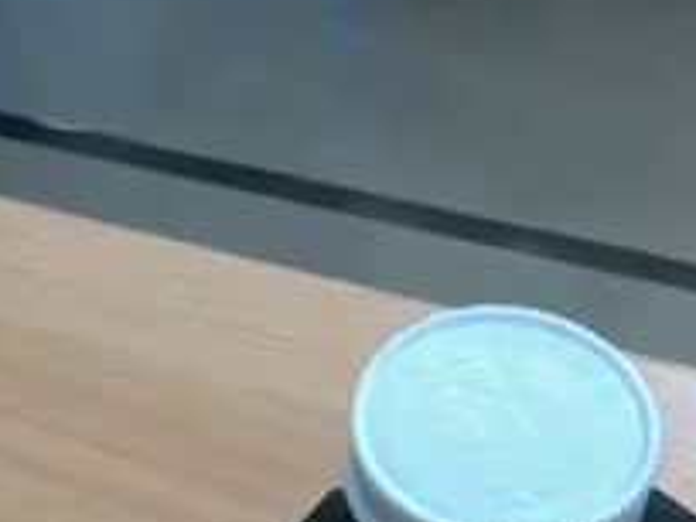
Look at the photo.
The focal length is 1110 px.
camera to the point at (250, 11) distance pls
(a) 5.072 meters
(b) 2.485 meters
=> (b) 2.485 meters
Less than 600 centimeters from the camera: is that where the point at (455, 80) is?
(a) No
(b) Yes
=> (b) Yes
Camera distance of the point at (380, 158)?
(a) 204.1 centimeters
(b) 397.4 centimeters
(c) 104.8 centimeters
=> (a) 204.1 centimeters
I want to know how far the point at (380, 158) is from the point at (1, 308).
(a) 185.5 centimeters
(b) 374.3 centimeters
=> (a) 185.5 centimeters
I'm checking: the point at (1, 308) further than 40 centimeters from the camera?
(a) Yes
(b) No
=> (b) No
